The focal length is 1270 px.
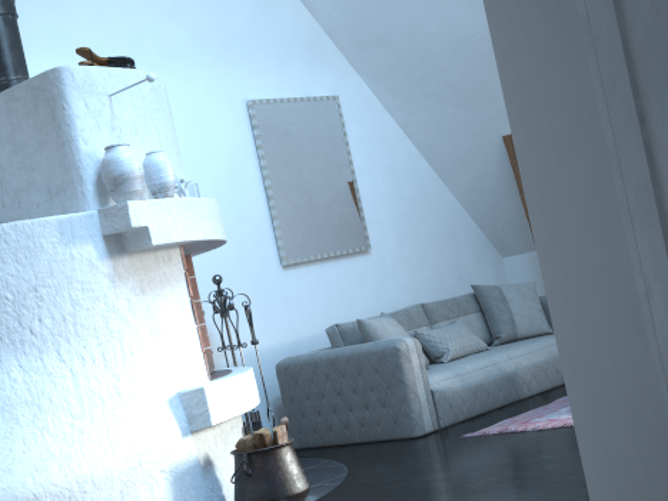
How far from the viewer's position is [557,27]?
6.99 feet

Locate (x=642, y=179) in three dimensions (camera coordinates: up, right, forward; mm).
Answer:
(97, 427, 1802)

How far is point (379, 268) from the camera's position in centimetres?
971

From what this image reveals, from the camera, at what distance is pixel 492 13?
2.57 metres

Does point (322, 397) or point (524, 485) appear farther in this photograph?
point (322, 397)

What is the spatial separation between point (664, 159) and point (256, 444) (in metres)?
4.59

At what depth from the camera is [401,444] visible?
297 inches

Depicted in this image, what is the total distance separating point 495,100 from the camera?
9.64m

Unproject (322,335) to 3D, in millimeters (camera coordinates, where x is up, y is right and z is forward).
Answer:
(-612, -84, 9104)

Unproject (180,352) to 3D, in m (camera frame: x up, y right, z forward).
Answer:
(-0.51, -0.77, 6.29)

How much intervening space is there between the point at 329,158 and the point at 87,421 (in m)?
4.19

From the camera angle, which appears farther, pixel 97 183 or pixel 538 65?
pixel 97 183

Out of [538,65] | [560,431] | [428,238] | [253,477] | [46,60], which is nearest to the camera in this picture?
[538,65]

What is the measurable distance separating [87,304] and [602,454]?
3.86 m

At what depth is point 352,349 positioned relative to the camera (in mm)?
7944

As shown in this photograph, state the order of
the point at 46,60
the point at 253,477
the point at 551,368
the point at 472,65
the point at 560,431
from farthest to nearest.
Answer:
1. the point at 472,65
2. the point at 551,368
3. the point at 46,60
4. the point at 560,431
5. the point at 253,477

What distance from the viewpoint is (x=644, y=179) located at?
1.80m

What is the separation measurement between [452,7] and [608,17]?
746cm

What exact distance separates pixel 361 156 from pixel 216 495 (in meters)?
4.09

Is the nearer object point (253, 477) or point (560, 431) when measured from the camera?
point (253, 477)

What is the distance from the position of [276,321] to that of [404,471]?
8.31 ft

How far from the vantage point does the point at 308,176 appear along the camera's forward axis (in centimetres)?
925

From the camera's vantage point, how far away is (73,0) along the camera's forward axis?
26.2 feet
